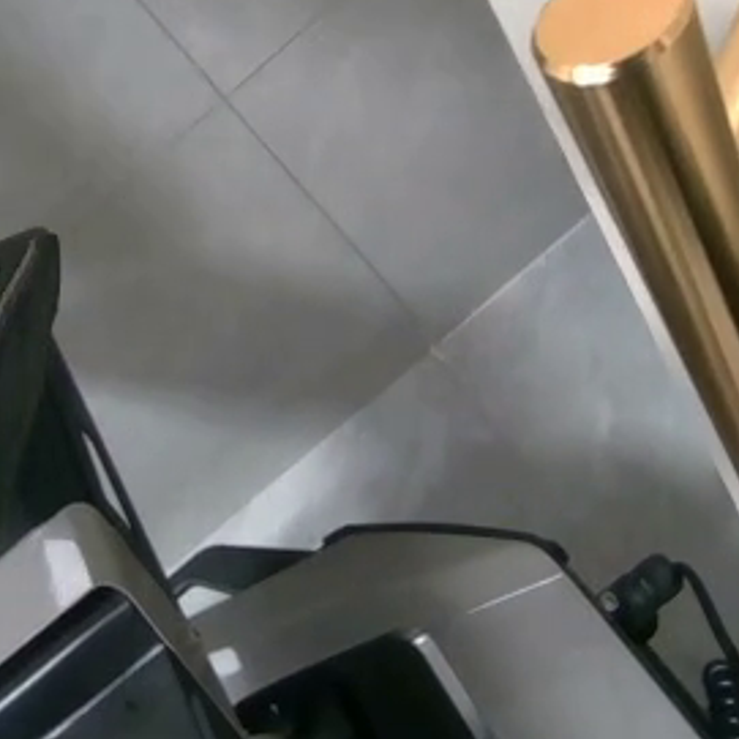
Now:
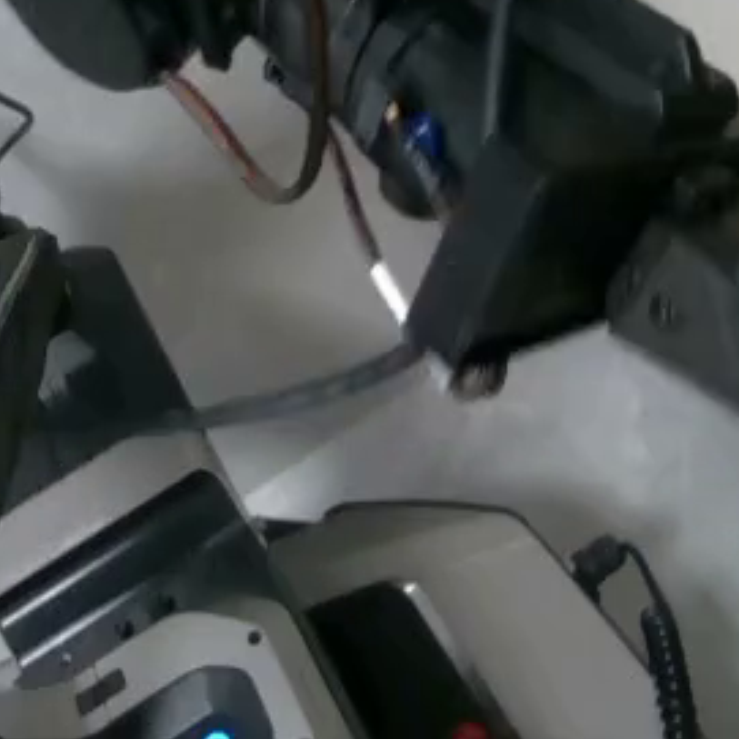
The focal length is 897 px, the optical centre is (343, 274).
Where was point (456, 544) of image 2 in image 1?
[473, 581]
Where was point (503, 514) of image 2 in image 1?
[525, 541]
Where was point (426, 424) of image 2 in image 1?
[449, 414]
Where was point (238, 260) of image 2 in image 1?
[209, 251]
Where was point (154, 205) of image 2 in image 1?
[99, 200]
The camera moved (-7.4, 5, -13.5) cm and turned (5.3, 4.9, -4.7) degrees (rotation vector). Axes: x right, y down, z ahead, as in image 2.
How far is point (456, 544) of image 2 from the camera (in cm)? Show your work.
Match in image 1: (473, 581)
Lens distortion: small
Without the rotation = (473, 581) rotated by (-5.3, -4.9, 4.7) degrees = (369, 681)
Parallax in y = 681 - 544 = 137 px
Pixels from centre = 681 - 274 = 407 px
Depth = (focal length · move down - pixels from centre · move ahead) / parallax = (897 · 5 - 407 · (-13.5)) / 137 = (4485 - (-5494.5)) / 137 = 9979.5 / 137 = 72.8 cm
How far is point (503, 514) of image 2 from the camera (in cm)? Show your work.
Match in image 1: (525, 541)
Lens distortion: small
Without the rotation = (525, 541) rotated by (-5.3, -4.9, 4.7) degrees = (425, 641)
Parallax in y = 641 - 514 = 127 px
Pixels from centre = 641 - 274 = 367 px
Depth = (focal length · move down - pixels from centre · move ahead) / parallax = (897 · 5 - 367 · (-13.5)) / 127 = (4485 - (-4954.5)) / 127 = 9439.5 / 127 = 74.3 cm
